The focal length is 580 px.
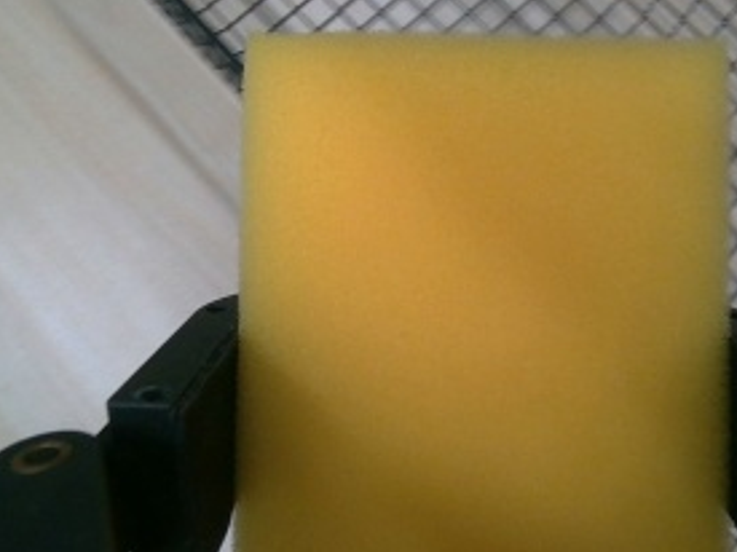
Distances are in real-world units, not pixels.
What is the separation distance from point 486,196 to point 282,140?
28 millimetres

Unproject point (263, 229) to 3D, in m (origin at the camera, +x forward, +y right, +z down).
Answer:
(0.079, -0.014, -0.006)

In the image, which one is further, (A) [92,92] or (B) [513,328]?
(A) [92,92]

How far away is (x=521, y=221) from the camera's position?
2.99 inches

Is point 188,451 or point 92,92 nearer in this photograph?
point 188,451

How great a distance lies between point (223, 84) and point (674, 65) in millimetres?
205

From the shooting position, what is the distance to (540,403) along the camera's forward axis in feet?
0.249

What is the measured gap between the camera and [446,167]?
7.6cm

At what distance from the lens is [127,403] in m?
0.067

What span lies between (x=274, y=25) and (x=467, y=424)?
8.54 inches

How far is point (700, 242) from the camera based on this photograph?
7.5 cm

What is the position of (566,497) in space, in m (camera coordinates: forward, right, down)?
(0.076, 0.027, 0.030)

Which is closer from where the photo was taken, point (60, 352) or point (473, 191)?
point (473, 191)

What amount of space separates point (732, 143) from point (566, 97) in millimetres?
197

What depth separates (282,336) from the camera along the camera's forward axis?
0.260ft

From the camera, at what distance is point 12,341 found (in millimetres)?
237

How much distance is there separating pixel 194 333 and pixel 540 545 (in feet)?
0.184

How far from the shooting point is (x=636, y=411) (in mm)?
75

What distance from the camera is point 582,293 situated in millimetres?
76

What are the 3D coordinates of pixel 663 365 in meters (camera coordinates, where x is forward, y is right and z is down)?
(0.075, 0.040, 0.012)

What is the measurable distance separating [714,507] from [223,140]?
21.5 cm
